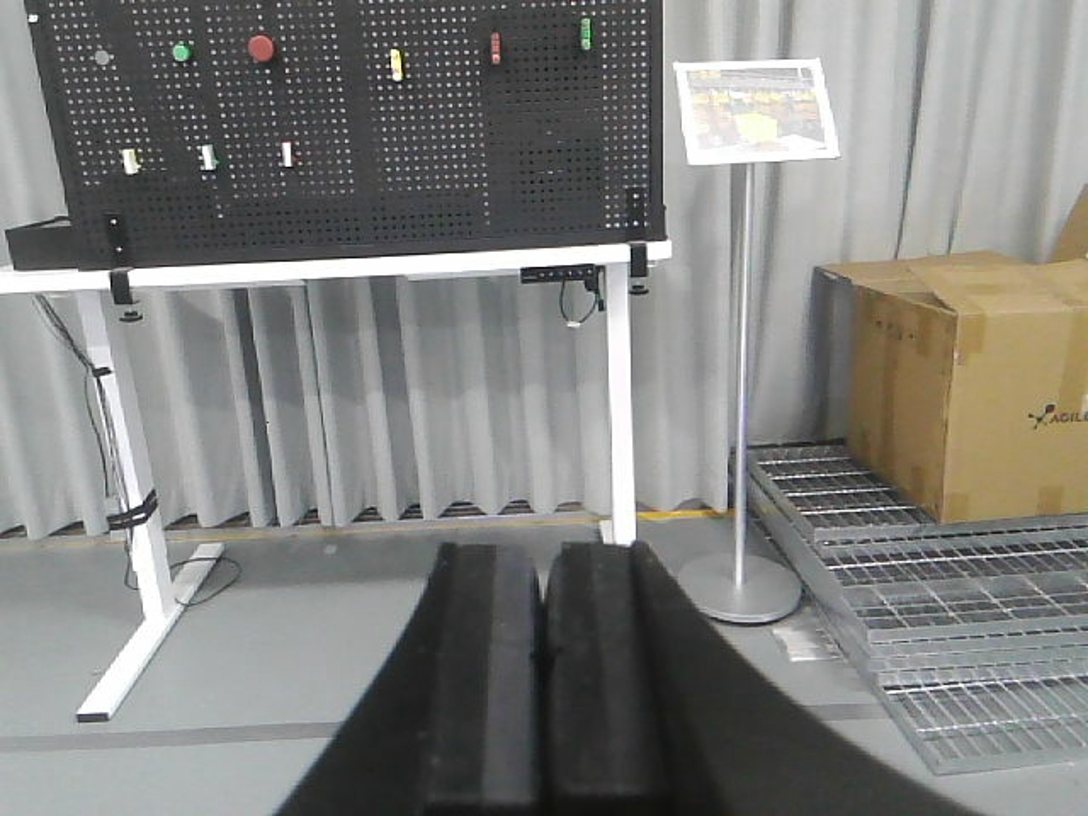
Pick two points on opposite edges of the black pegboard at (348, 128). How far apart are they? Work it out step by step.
True size: about 98.5 cm
Edge pixels: (53, 133), (660, 124)
Size in pixels = sqrt((660 - 53)^2 + (133 - 124)^2) = 607 px
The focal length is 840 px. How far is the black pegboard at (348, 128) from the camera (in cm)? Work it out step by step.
Distance = focal length * true size / size in pixels = 840 * 98.5 / 607 = 136.3 cm
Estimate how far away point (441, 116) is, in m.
1.388
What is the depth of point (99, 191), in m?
1.397
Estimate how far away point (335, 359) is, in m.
2.178
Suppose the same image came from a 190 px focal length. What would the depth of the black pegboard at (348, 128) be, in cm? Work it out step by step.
Distance = focal length * true size / size in pixels = 190 * 98.5 / 607 = 30.8 cm
